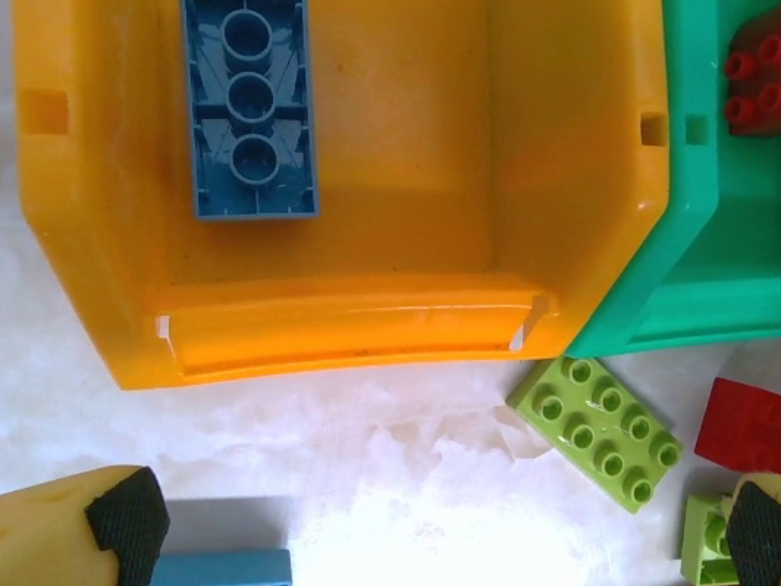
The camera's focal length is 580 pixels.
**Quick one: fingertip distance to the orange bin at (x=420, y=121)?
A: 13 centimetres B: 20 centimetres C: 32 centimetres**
A

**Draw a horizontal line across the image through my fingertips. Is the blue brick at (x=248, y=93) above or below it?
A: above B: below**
A

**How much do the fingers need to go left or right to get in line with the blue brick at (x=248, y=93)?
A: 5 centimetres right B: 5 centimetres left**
B

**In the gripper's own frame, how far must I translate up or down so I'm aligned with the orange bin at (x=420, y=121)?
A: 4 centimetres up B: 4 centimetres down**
A

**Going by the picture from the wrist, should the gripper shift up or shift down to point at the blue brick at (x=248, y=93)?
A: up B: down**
A

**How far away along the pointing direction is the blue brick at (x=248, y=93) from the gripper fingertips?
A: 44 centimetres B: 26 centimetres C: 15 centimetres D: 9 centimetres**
D

